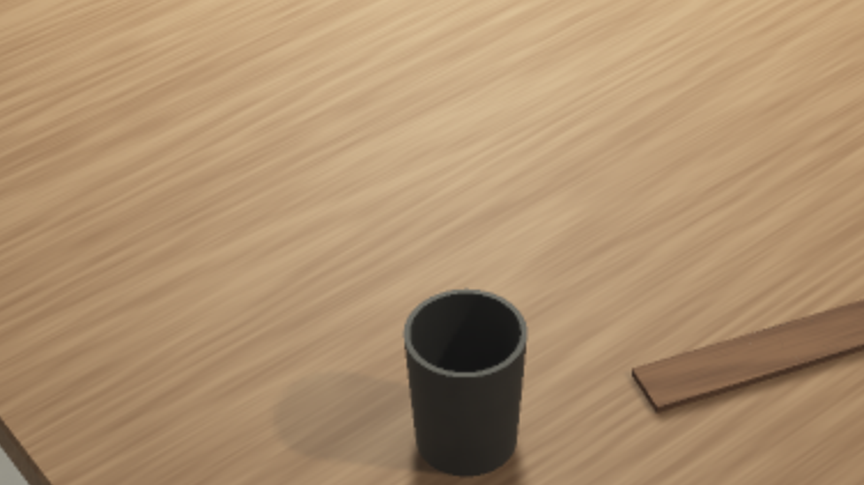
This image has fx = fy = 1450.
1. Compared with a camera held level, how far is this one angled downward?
42°.
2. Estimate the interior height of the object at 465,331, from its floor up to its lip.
0.058 meters.
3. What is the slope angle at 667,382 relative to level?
0°.
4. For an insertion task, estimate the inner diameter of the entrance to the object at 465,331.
0.041 meters.
